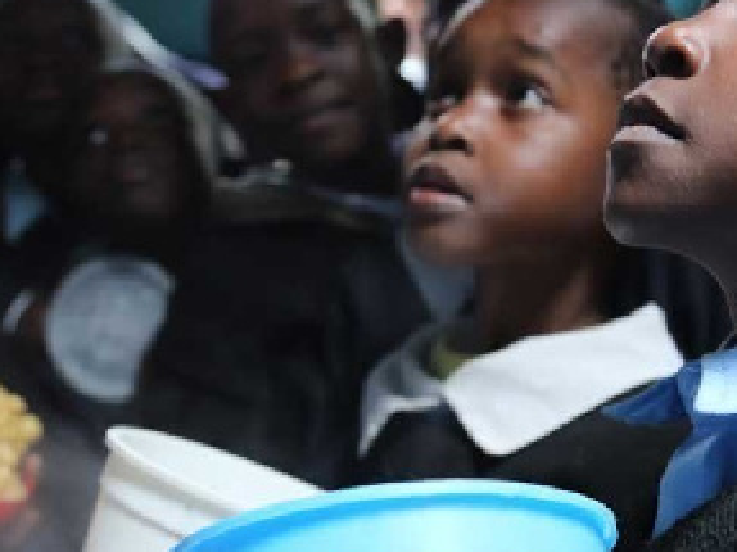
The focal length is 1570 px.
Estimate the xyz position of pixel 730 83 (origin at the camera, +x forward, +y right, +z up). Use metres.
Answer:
(1.11, 0.26, 0.14)

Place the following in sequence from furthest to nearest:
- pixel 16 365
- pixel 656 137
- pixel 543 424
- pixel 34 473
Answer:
pixel 16 365 → pixel 34 473 → pixel 543 424 → pixel 656 137

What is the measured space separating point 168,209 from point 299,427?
1.68 ft

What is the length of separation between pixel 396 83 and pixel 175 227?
1.38 feet

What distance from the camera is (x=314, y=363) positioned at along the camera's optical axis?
82.3 inches

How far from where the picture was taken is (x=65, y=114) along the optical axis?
261 cm

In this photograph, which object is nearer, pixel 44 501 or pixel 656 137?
pixel 656 137

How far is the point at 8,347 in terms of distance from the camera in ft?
7.79

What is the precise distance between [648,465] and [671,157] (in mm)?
423

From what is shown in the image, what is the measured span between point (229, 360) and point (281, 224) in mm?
237

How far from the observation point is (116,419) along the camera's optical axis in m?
2.22

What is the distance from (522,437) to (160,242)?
0.94m

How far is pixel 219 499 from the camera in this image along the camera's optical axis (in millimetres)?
1279

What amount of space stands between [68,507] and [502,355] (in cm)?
67

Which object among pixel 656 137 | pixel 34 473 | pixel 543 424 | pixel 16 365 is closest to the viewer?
pixel 656 137

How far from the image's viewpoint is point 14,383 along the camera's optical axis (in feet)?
7.64

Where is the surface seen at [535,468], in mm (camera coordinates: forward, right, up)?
(1550, 165, -191)

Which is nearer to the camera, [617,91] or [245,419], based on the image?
[617,91]

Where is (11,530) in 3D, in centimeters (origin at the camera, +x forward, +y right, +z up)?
(189, -43, -31)

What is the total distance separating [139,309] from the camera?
235cm

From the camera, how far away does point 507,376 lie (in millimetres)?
1678

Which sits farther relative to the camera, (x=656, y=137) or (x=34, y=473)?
(x=34, y=473)

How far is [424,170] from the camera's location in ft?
5.59
